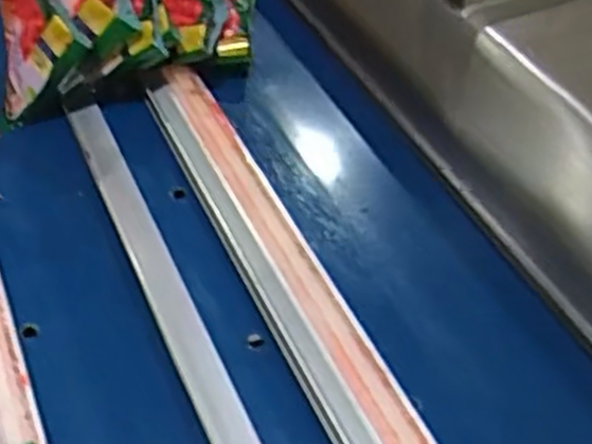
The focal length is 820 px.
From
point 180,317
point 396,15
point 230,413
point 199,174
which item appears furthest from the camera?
point 396,15

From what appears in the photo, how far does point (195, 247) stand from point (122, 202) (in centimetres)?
7.9

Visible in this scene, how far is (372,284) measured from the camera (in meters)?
0.66

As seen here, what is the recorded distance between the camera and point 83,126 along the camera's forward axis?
0.76 m

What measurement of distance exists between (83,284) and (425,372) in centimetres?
27.2

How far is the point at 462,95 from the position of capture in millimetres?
743

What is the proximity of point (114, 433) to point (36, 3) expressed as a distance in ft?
1.35

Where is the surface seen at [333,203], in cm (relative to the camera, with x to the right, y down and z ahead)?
(2.7, -1.6, 72.0)

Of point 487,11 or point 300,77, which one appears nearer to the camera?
point 487,11

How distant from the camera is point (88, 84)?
0.77m

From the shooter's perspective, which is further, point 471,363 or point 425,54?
point 425,54

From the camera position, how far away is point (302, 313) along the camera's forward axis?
0.62m

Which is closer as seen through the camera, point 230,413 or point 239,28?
point 230,413

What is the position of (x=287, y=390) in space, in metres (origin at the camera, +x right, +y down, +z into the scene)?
(-0.009, 0.120, 0.598)

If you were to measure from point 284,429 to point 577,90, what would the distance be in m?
0.34

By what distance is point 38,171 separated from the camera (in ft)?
2.38

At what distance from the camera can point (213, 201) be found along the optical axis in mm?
702

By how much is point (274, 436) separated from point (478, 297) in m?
0.19

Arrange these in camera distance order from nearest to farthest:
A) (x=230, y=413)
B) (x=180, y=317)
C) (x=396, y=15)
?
1. (x=230, y=413)
2. (x=180, y=317)
3. (x=396, y=15)

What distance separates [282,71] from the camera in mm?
857

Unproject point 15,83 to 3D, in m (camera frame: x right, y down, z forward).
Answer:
(-0.276, -0.138, 0.770)

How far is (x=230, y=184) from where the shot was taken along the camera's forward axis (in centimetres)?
70.0

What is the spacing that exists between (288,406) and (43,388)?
186 millimetres
